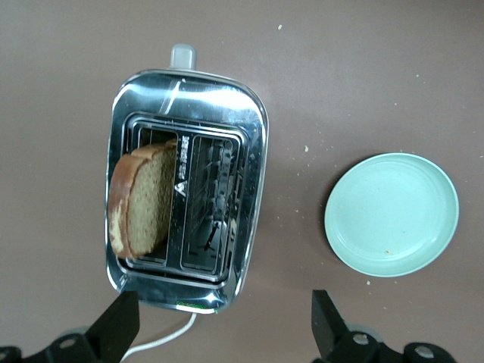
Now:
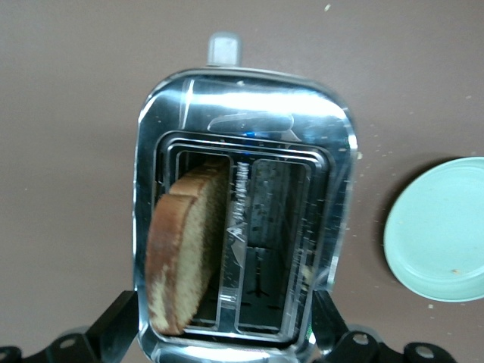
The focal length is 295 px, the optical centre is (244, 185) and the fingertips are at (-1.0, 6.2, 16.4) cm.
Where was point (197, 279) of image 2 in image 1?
[152, 225]
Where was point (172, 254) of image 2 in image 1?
[126, 193]
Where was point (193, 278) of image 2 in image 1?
[148, 221]
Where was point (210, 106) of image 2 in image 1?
[162, 95]
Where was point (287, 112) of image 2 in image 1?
[216, 102]
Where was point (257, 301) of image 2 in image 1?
[203, 252]
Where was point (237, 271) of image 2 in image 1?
[181, 219]
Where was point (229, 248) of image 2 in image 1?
[175, 200]
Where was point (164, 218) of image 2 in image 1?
[123, 168]
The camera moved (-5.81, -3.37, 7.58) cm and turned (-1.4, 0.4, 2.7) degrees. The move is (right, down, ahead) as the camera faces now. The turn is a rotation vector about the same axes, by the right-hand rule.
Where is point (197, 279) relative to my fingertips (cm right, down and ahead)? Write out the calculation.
Match in image 1: (152, 225)
Lens distortion: small
Corrected for the turn = (152, 225) rotated by (1.4, -0.4, -2.7) degrees = (152, 222)
Disparity in y = 222 - 279 = -57 px
Pixels from centre = 222 - 185 = 37 px
Depth = (focal length * move down - pixels from centre * move ahead) / disparity = (295 * (-3.37) - 37 * 7.58) / (-57) = (-994.15 - 280.46) / (-57) = -1274.61 / (-57) = 22.4 cm
Right of the camera = (x - centre x) * depth / focal length = (197 - 244) * 22.4 / 295 = -3.6 cm
Down from the camera = (y - centre y) * depth / focal length = (279 - 185) * 22.4 / 295 = 7.1 cm
Offset = (right, down, depth) - fingertips = (-3.6, 7.1, 22.4) - (-1.0, 6.2, 16.4) = (-2.6, 0.9, 6.0) cm
Would the fingertips close on that exact spot? no
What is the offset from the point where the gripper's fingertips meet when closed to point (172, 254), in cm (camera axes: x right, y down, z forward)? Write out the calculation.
Match in image 1: (126, 193)
Lens distortion: small
Corrected for the turn = (126, 193) rotated by (1.4, -0.4, -2.7) degrees = (124, 191)
Disparity in y = 191 - 254 = -63 px
Pixels from centre = 191 - 185 = 6 px
Depth = (focal length * move down - pixels from centre * move ahead) / disparity = (295 * (-3.37) - 6 * 7.58) / (-63) = (-994.15 - 45.48) / (-63) = -1039.63 / (-63) = 16.5 cm
Right of the camera = (x - centre x) * depth / focal length = (172 - 244) * 16.5 / 295 = -4.0 cm
Down from the camera = (y - centre y) * depth / focal length = (254 - 185) * 16.5 / 295 = 3.9 cm
Offset = (right, down, depth) - fingertips = (-4.0, 3.9, 16.5) - (-1.0, 6.2, 16.4) = (-3.0, -2.3, 0.1) cm
Would the fingertips close on that exact spot? no
